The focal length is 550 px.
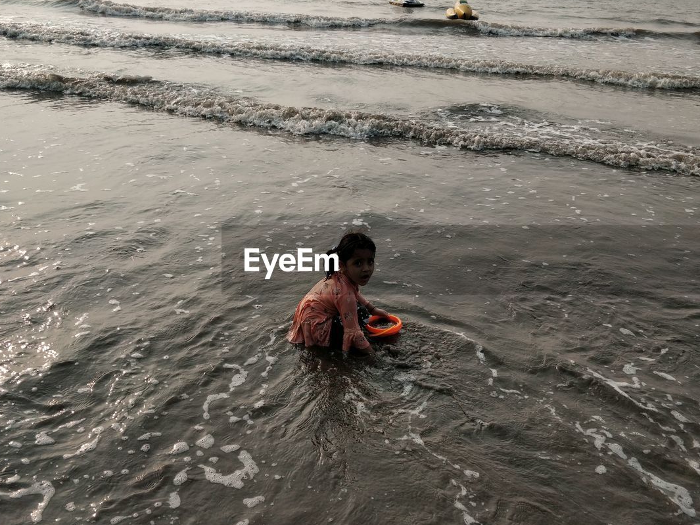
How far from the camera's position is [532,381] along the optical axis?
429 cm

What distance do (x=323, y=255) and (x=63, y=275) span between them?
268cm

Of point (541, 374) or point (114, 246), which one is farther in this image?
point (114, 246)

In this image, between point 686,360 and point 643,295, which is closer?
point 686,360

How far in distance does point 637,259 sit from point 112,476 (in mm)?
5764

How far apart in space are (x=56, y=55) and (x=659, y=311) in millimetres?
19261

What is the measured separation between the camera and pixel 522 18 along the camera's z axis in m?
33.7

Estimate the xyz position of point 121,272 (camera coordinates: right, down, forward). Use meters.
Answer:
(-2.35, 0.10, 5.67)

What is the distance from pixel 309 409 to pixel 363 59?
16.9m

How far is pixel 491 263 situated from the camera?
622 cm

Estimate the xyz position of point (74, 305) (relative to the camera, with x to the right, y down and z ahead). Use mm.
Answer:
(-2538, 400, 5074)

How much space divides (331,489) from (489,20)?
34065mm

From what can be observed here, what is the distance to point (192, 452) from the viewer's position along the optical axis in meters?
3.56

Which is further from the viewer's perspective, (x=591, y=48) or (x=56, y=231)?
(x=591, y=48)

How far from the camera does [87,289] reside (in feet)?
17.5

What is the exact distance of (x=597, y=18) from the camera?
36.6m

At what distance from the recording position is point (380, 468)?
3.46 meters

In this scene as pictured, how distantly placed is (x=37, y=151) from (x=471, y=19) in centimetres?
2607

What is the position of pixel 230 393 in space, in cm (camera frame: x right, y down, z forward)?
(-89, 98, 412)

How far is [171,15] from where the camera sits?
2824 centimetres

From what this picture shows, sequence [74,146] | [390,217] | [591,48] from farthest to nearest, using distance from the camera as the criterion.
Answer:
[591,48], [74,146], [390,217]

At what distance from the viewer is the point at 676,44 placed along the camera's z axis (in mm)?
26588

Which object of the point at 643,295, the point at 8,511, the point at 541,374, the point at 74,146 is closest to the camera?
the point at 8,511
